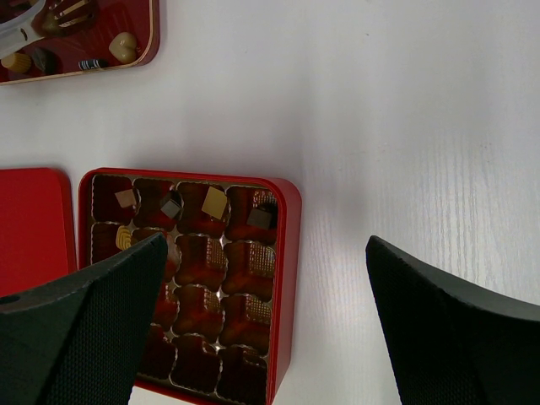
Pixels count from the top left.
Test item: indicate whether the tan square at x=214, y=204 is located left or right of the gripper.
left
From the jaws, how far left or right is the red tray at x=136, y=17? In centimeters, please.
left: 12.9
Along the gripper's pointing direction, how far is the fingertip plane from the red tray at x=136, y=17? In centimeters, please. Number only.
25.7
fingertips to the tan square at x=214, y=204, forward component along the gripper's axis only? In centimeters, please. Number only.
9.9
